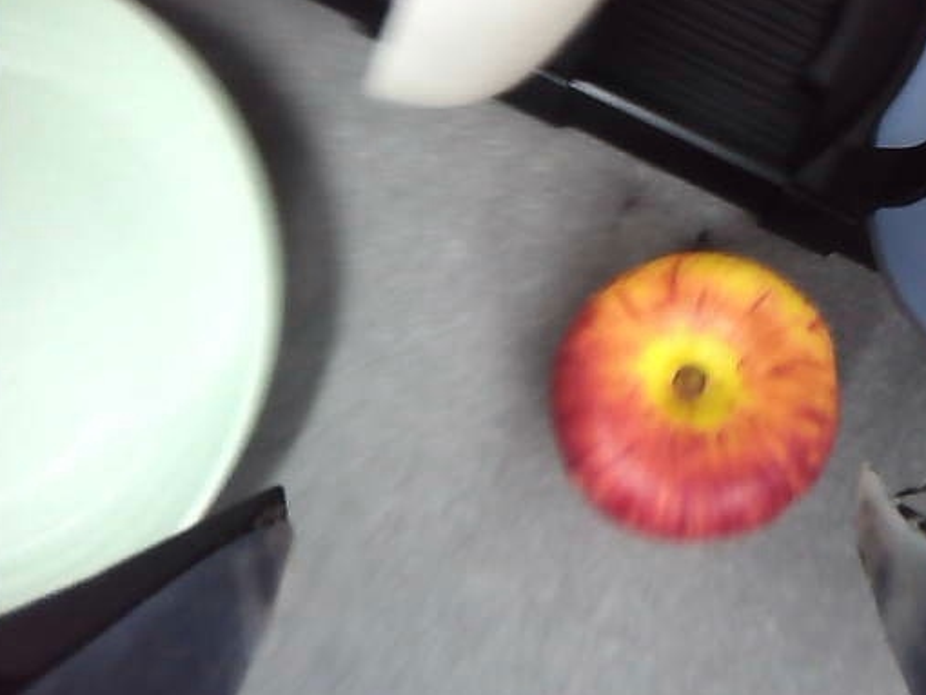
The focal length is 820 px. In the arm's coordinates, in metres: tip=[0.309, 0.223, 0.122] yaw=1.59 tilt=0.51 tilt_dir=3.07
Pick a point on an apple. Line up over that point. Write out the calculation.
Apple: at (698, 394)
Where the gripper would land: (559, 488)
Offset right in the picture ~ 0.028 m
Offset up in the picture ~ 0.023 m
Picture right, in the arm's axes = (cos(yaw), sin(yaw)) = (cos(1.59), sin(1.59)) = (-0.019, 1.000)
Picture up, in the arm's axes = (-sin(yaw), cos(yaw)) = (-1.000, -0.019)
Move = offset right * picture right + offset up * picture up = 0.028 * (-0.019, 1.000) + 0.023 * (-1.000, -0.019) = (-0.024, 0.028) m
Goal = tip + move = (0.309, 0.223) + (-0.024, 0.028) = (0.285, 0.251) m
Distance to move = sqrt((-0.024)**2 + 0.028**2) = 0.037 m
Lined up before moving (within 0.02 m)? 0.037 >= 0.02, so no
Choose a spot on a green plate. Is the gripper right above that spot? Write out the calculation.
Green plate: at (97, 265)
Where the gripper would land: (559, 488)
Offset right in the picture ~ -0.136 m
Offset up in the picture ~ 0.063 m
Picture right, in the arm's axes = (cos(yaw), sin(yaw)) = (cos(1.59), sin(1.59)) = (-0.019, 1.000)
Picture up, in the arm's axes = (-sin(yaw), cos(yaw)) = (-1.000, -0.019)
Move = offset right * picture right + offset up * picture up = -0.136 * (-0.019, 1.000) + 0.063 * (-1.000, -0.019) = (-0.060, -0.137) m
Goal = tip + move = (0.309, 0.223) + (-0.060, -0.137) = (0.249, 0.086) m
Distance to move = sqrt((-0.060)**2 + (-0.137)**2) = 0.150 m
Lined up (within 0.02 m)? 0.150 >= 0.02, so no
